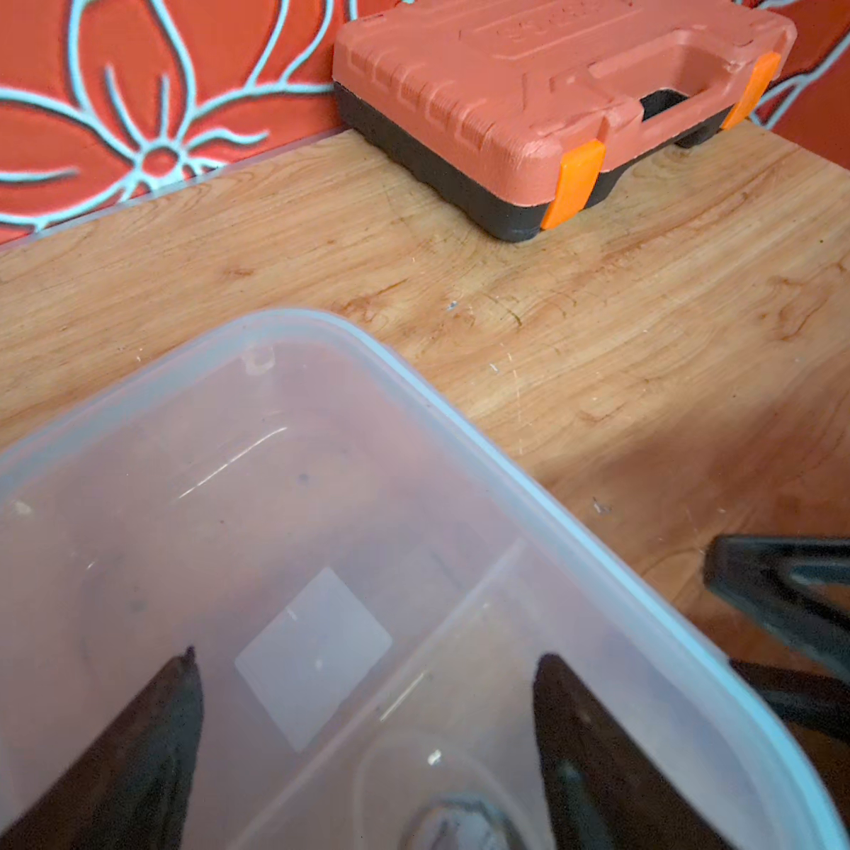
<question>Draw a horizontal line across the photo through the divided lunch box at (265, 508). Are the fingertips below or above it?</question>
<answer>below</answer>
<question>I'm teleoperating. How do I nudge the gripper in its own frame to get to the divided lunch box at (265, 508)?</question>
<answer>left: 3.9 cm, down: 3.2 cm, forward: 9.4 cm</answer>
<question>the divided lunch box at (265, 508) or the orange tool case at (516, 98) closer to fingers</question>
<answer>the divided lunch box</answer>
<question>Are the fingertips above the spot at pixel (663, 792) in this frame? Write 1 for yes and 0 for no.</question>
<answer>1</answer>
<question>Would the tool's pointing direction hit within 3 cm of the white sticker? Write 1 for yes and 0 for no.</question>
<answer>0</answer>
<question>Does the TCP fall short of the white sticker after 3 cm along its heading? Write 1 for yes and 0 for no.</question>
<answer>1</answer>
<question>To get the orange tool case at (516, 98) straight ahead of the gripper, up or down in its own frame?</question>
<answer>up</answer>
